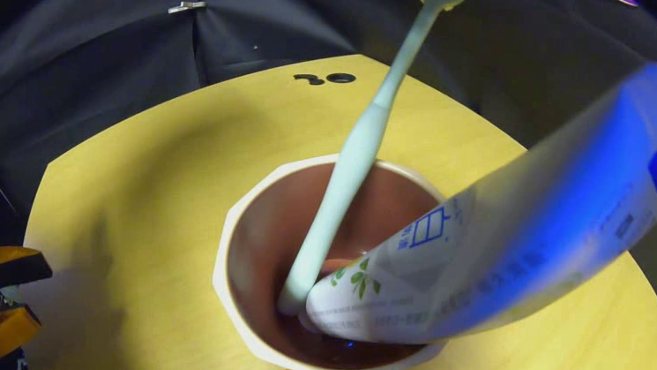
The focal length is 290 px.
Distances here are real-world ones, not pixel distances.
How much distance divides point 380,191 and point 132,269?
268 mm

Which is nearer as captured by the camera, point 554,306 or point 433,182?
point 554,306

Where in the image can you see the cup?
(265, 264)

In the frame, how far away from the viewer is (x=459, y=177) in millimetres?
296

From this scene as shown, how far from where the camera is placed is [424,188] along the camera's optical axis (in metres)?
0.105

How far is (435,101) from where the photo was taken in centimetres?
42.9

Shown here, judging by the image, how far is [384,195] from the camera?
11.8 cm

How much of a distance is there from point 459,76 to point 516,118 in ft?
0.393

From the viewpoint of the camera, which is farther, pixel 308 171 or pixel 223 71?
pixel 223 71

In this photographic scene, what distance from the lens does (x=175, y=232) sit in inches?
10.34

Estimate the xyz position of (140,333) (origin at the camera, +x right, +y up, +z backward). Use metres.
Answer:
(-0.175, -0.140, -0.180)

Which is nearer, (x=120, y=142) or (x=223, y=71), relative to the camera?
(x=120, y=142)

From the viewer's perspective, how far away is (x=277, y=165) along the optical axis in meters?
0.325

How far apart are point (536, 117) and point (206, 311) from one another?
448mm

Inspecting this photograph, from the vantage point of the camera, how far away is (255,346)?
62mm

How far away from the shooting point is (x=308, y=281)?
0.345ft

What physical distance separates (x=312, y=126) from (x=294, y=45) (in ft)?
1.461

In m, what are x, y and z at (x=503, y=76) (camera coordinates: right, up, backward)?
(0.229, 0.182, -0.306)
